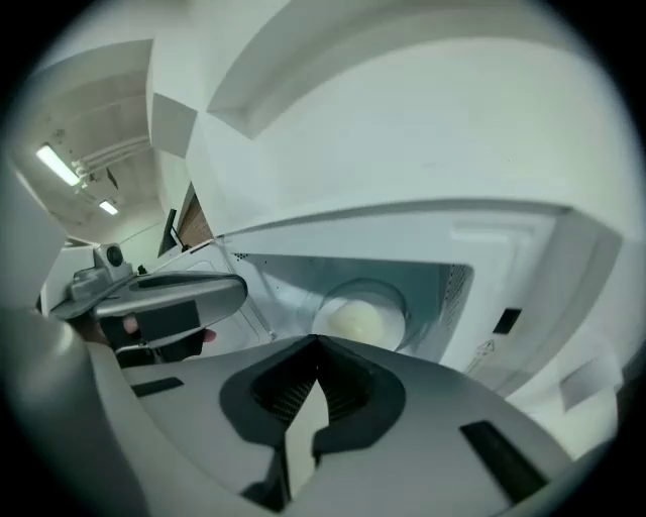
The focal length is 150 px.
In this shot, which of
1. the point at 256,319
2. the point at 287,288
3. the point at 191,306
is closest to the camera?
the point at 191,306

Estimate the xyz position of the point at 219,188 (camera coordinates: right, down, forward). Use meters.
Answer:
(-0.366, -0.247, 0.449)

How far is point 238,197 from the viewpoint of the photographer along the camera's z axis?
49.8 cm

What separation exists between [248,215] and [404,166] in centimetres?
53.1

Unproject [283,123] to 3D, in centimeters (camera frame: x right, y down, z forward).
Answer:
(-13.3, -44.3, 39.7)

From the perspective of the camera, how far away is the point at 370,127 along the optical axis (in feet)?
0.950

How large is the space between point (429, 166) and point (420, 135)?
0.070 m

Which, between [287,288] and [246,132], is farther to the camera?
[246,132]

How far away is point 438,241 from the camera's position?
0.063 m

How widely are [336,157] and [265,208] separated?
0.355 metres

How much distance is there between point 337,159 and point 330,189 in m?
0.091

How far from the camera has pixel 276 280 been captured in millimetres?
308

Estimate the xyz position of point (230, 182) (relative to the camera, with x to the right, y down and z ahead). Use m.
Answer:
(-0.335, -0.274, 0.468)

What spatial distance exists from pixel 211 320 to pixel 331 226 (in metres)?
0.102

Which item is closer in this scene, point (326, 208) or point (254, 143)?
point (326, 208)

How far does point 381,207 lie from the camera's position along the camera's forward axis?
0.231 ft

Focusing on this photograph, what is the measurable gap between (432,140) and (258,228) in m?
0.381

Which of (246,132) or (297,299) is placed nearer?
(297,299)

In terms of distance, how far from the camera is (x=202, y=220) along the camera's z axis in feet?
4.299

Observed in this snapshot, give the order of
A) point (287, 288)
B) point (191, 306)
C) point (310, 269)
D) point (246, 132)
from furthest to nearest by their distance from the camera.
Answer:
point (246, 132) > point (310, 269) > point (287, 288) > point (191, 306)

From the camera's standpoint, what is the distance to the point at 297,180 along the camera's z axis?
487 millimetres

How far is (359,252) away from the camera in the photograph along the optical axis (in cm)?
9.3

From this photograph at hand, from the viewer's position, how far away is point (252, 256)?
0.834ft
